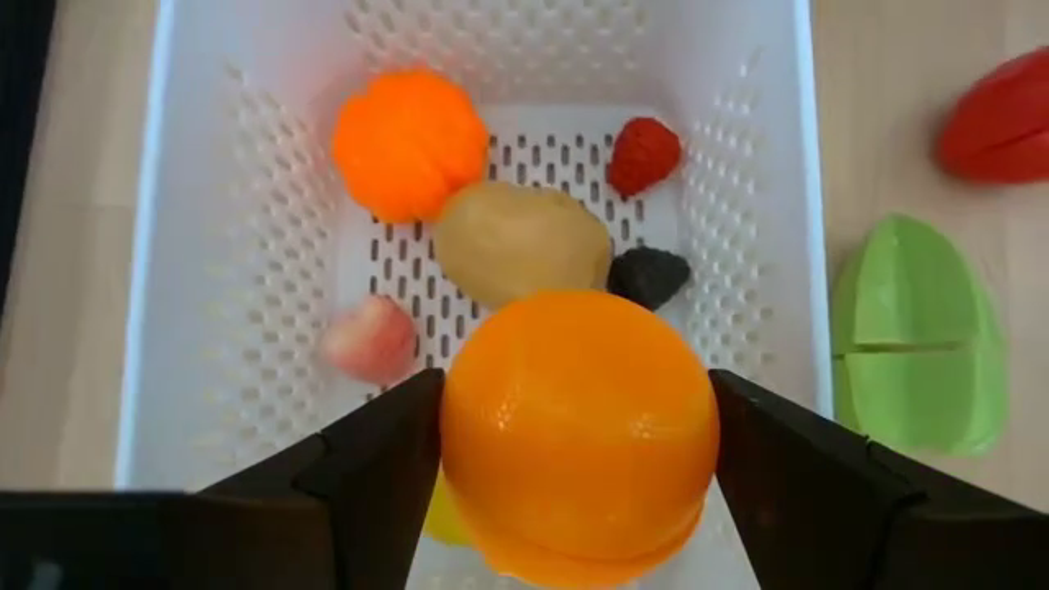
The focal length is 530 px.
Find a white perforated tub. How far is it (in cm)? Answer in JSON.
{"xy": [199, 246], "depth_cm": 13.6}
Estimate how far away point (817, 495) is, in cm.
7.0
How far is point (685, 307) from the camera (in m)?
0.19
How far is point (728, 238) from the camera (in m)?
0.15
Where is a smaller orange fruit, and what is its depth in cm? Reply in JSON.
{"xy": [412, 141], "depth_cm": 16.3}
